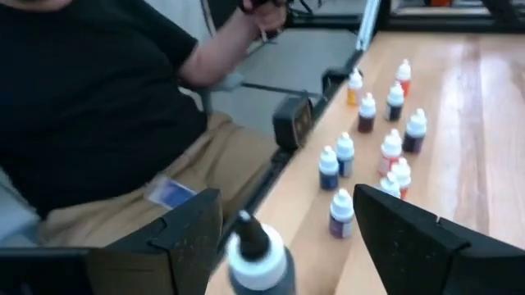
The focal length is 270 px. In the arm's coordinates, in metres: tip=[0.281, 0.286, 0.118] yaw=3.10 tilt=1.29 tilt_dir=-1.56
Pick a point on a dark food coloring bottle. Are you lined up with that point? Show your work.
Dark food coloring bottle: at (416, 126)
Spot straight below the gripper: (300, 255)
Offset right in the image: about 0.132 m
Offset up in the image: about 0.155 m
Image right, in the arm's axes = (cos(yaw), sin(yaw)) = (cos(3.10), sin(3.10)) = (-0.999, 0.042)
Image up, in the arm's axes = (-sin(yaw), cos(yaw)) = (-0.042, -0.999)
Move = offset right * image right + offset up * image up = 0.132 * (-0.999, 0.042) + 0.155 * (-0.042, -0.999) = (-0.138, -0.149) m
Target = tip + move = (0.281, 0.286) + (-0.138, -0.149) = (0.143, 0.137) m
Length of the move = sqrt((-0.138)^2 + (-0.149)^2) = 0.203 m
Lined up (within 0.02 m)? 0.203 >= 0.02, so no
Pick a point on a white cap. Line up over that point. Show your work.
White cap: at (345, 151)
Spot straight below the gripper: (300, 255)
Offset right in the image: about 0.054 m
Offset up in the image: about 0.128 m
Image right, in the arm's axes = (cos(yaw), sin(yaw)) = (cos(3.10), sin(3.10)) = (-0.999, 0.042)
Image up, in the arm's axes = (-sin(yaw), cos(yaw)) = (-0.042, -0.999)
Move = offset right * image right + offset up * image up = 0.054 * (-0.999, 0.042) + 0.128 * (-0.042, -0.999) = (-0.059, -0.126) m
Target = tip + move = (0.281, 0.286) + (-0.059, -0.126) = (0.222, 0.160) m
Length of the move = sqrt((-0.059)^2 + (-0.126)^2) = 0.139 m
Lined up before moving (within 0.02 m)? 0.139 >= 0.02, so no
